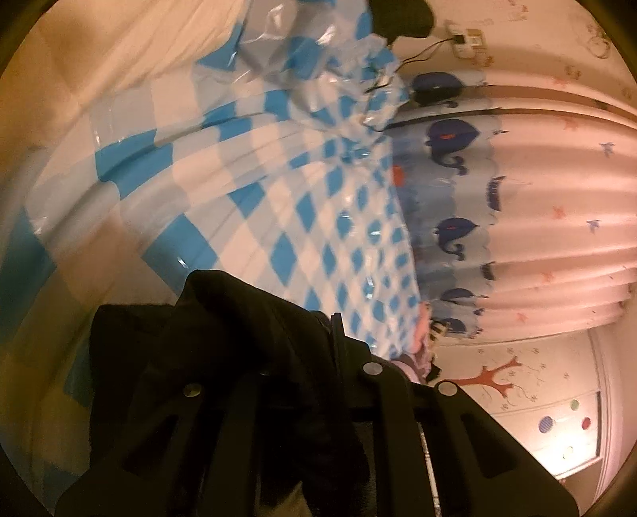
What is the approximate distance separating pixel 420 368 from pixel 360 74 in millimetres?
1384

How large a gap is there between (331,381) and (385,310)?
748mm

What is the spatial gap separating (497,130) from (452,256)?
660 millimetres

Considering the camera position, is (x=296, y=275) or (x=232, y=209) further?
(x=296, y=275)

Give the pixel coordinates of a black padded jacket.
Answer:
(223,358)

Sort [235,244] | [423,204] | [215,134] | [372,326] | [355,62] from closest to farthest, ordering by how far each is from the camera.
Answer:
[215,134], [235,244], [355,62], [372,326], [423,204]

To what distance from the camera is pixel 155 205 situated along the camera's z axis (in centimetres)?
14.1

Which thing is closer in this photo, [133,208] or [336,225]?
[133,208]

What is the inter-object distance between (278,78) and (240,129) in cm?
9.5

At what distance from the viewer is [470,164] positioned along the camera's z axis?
753 millimetres

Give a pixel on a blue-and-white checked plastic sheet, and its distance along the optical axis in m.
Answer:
[279,207], 0.313 m

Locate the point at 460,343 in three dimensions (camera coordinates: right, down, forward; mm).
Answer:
(1179, 672, 1666)

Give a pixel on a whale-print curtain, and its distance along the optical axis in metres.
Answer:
[518,191], 0.736 metres

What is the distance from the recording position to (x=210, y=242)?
7.96 inches

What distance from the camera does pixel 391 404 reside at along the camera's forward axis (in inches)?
2.42

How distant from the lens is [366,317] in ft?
2.160

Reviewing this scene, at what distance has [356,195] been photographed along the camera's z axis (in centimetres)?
56.5

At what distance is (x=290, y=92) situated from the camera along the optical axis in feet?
0.884

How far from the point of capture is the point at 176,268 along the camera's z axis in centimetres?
16.8

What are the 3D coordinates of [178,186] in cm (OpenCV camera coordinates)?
(-10.3, -5.6, 15.8)
